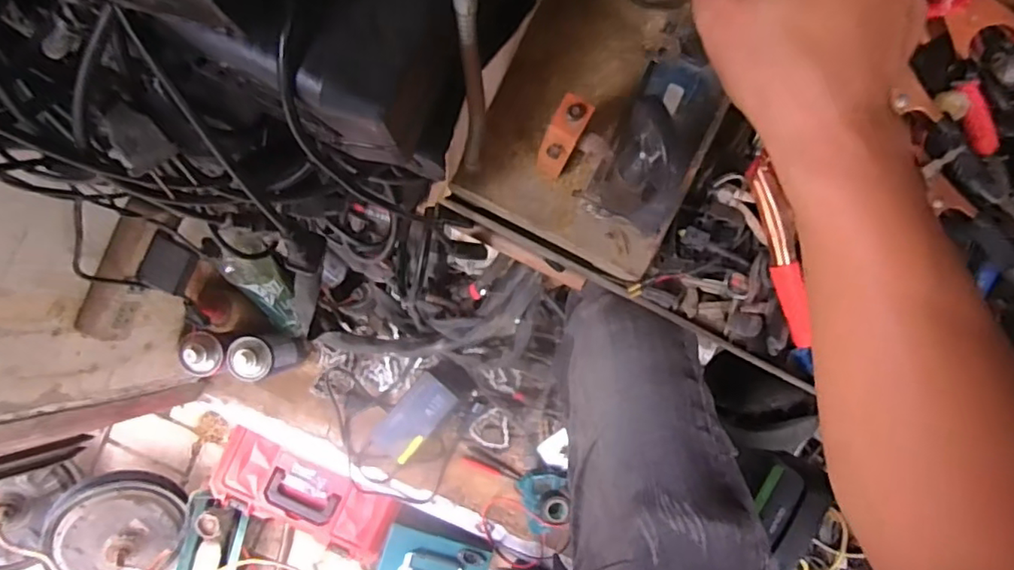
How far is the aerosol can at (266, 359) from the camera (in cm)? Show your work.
Opposite edges: (225, 353), (306, 356)
Physical size ~ 12.6 cm
Size in pixels = sqrt((306 - 225)**2 + (356 - 353)**2) = 81 px
Focal length ~ 590 px
Depth = focal length * physical size / size in pixels = 590 * 12.6 / 81 = 91.8 cm
